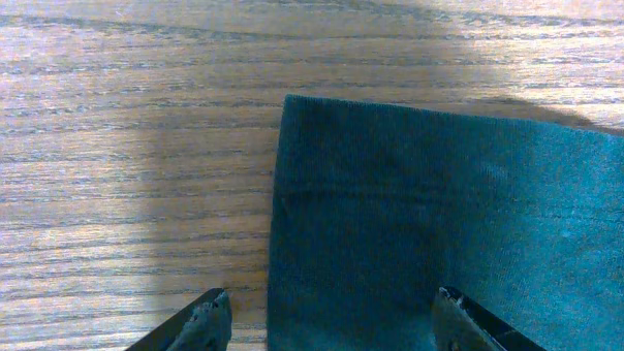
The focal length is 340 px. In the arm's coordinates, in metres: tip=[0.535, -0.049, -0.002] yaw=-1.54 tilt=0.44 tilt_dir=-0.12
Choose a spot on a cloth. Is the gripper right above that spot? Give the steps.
Cloth: at (501, 208)
Spot straight below the gripper: (328, 298)
Gap right in the picture ≈ 0.051 m
Gap up in the picture ≈ 0.027 m
Picture right, in the arm's axes = (cos(yaw), sin(yaw)) = (cos(-1.54), sin(-1.54)) = (0.031, -1.000)
Picture up, in the arm's axes = (-sin(yaw), cos(yaw)) = (1.000, 0.031)
Move = gap right × picture right + gap up × picture up = 0.051 × (0.031, -1.000) + 0.027 × (1.000, 0.031) = (0.029, -0.050) m
Goal = tip + move = (0.535, -0.049) + (0.029, -0.050) = (0.564, -0.099) m
Distance to move = √(0.029² + (-0.050)²) = 0.058 m
Lined up (within 0.02 m)? 0.058 ≥ 0.02, so no
